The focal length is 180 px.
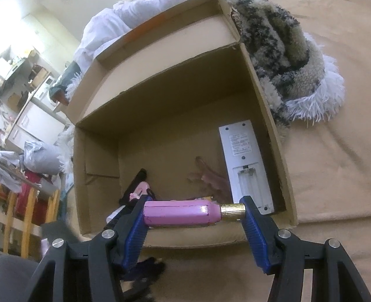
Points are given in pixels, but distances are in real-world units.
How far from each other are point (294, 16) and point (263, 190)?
57.7 cm

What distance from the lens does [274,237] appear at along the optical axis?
0.070 metres

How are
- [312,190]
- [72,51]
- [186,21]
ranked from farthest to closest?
1. [72,51]
2. [186,21]
3. [312,190]

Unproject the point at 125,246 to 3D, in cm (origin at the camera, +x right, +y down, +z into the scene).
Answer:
(-2.8, 4.3, 7.0)

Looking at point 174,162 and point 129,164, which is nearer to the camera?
point 174,162

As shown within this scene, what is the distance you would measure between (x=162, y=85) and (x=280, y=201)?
0.650 ft

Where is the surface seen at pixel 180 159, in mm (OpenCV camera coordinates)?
(-9, 12, 277)

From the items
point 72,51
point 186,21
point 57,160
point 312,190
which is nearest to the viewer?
point 312,190

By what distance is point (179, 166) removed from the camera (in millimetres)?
275

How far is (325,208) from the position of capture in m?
0.159

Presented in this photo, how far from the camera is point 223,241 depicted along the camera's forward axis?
0.448 ft

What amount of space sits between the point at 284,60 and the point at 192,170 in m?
0.243

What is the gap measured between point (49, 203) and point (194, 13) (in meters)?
1.744

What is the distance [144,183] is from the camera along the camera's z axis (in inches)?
11.50

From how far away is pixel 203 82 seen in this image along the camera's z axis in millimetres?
217

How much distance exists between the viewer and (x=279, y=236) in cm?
6.8

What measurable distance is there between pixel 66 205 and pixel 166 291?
159.0 centimetres

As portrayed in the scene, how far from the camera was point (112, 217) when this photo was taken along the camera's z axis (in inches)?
10.44

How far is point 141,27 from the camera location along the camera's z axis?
0.287 meters

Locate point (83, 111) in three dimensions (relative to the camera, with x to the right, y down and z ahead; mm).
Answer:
(-183, -70, 277)

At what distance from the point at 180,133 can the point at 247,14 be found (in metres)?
0.237

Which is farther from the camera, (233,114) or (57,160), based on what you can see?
(57,160)

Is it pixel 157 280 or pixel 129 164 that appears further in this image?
pixel 129 164
